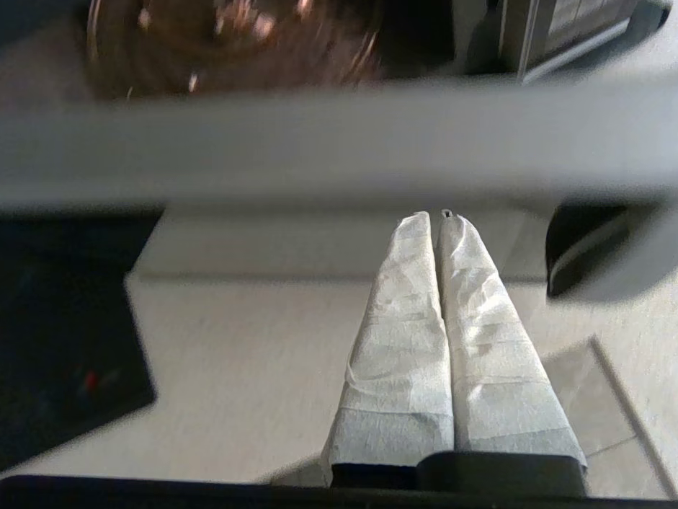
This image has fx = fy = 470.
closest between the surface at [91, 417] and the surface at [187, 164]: the surface at [187, 164]
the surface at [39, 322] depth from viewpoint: 20.1 inches
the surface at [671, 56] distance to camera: 15.3 inches
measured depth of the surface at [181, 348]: 18.3 inches
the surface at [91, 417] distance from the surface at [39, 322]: 4.6 inches
